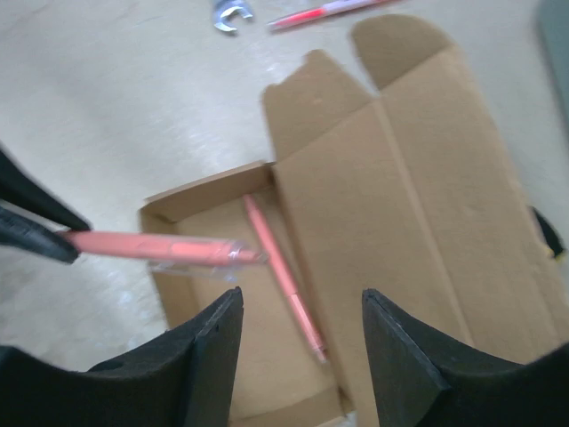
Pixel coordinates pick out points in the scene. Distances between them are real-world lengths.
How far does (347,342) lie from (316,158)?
0.395 ft

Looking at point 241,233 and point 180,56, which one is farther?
point 180,56

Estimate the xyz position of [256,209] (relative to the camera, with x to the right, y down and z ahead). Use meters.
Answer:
(-0.022, -0.003, 0.317)

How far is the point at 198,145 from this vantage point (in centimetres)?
34.2

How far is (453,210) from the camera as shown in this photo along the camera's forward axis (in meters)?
0.194

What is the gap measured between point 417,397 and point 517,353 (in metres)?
0.130

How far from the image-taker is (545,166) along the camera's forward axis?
0.312m

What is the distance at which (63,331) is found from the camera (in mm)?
323

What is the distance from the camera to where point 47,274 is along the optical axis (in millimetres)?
333

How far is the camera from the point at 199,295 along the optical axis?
0.315m

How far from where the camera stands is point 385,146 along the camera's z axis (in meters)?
0.219

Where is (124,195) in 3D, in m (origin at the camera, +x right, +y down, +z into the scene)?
(-0.137, -0.016, 0.340)

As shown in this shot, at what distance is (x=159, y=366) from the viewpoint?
0.072 metres

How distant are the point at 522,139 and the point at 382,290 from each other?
0.205m

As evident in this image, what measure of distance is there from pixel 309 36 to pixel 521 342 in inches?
11.77

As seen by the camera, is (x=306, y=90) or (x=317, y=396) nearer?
(x=306, y=90)

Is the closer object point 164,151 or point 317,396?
point 317,396

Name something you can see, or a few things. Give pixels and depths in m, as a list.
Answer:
- lid [422,205]: 0.205 m
